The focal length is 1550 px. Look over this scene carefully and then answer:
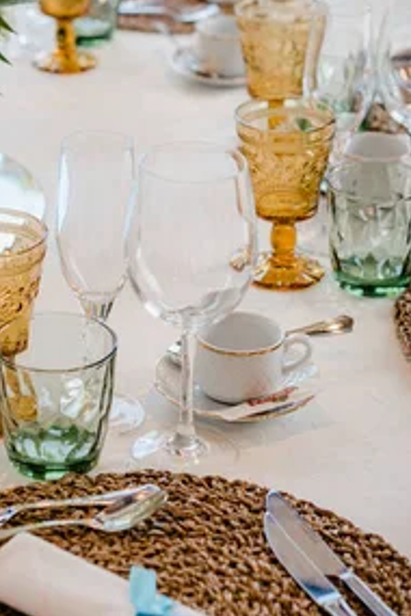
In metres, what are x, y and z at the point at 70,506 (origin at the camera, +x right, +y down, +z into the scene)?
(-0.09, 0.14, 1.07)

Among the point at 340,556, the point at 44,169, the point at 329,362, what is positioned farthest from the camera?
the point at 44,169

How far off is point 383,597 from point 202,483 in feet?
0.56

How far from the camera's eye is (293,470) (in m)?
1.15

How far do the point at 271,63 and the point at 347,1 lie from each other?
28 cm

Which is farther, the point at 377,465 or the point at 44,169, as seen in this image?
the point at 44,169

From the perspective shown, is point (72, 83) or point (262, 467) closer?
point (262, 467)

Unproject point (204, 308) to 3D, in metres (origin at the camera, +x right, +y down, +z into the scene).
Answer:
(0.00, 0.00, 1.10)

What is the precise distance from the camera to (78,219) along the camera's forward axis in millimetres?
1183

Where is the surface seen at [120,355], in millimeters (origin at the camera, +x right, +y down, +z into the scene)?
(-71, 40, 1297)

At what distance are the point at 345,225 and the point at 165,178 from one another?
1.23ft

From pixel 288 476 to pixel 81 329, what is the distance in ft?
0.61

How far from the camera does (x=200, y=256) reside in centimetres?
107

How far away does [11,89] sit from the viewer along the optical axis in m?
1.84

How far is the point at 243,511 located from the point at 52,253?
452 mm

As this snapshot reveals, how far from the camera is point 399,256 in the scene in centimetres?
139

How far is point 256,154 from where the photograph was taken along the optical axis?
1.39 metres

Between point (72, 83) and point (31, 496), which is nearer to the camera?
point (31, 496)

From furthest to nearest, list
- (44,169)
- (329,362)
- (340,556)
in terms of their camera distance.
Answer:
(44,169)
(329,362)
(340,556)

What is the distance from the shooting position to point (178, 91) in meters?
1.84

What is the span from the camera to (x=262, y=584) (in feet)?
3.33

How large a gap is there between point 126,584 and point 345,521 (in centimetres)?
18

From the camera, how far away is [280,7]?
5.61 ft
